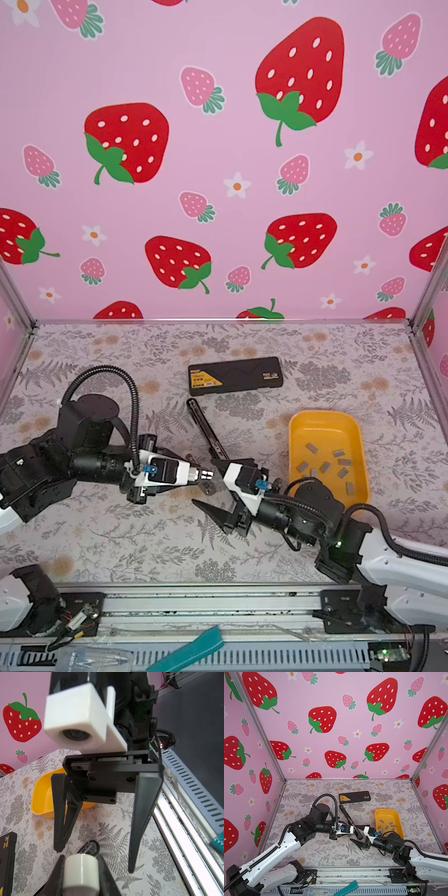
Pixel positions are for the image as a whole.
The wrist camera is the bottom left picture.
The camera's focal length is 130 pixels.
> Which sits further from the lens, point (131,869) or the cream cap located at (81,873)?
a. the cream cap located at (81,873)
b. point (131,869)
b.
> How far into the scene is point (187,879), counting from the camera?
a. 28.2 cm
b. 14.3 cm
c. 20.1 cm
a.
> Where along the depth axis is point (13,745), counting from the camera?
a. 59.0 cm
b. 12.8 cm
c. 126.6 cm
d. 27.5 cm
a.
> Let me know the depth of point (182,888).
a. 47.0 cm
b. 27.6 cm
b.
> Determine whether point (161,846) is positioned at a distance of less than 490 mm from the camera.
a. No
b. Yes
b.
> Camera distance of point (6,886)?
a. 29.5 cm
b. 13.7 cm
a.
